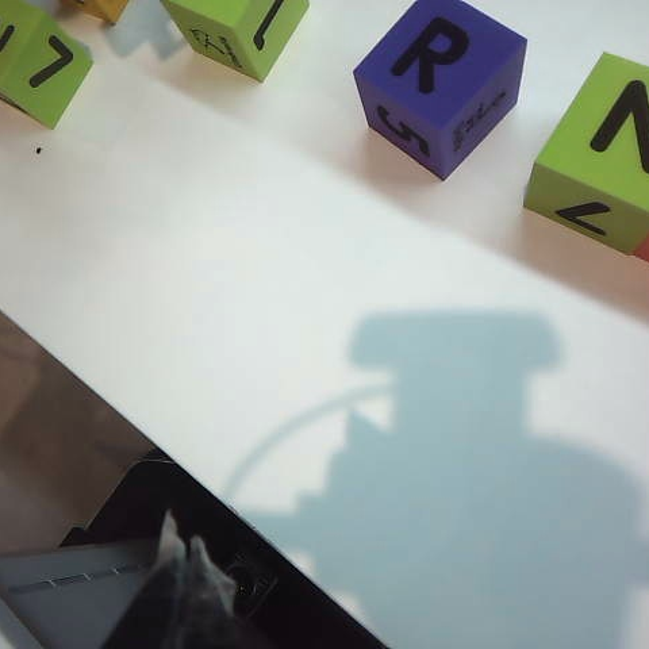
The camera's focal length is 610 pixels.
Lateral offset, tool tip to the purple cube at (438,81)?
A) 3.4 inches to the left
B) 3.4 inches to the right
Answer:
B
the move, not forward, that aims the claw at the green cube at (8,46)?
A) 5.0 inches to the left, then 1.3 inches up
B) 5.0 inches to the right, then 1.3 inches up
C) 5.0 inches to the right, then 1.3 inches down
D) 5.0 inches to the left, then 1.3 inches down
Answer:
A
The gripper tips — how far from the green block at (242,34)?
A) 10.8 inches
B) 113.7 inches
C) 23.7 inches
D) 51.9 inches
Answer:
A
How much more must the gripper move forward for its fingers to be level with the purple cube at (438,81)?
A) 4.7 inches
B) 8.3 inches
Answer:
B
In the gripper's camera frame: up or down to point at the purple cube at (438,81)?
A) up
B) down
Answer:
A
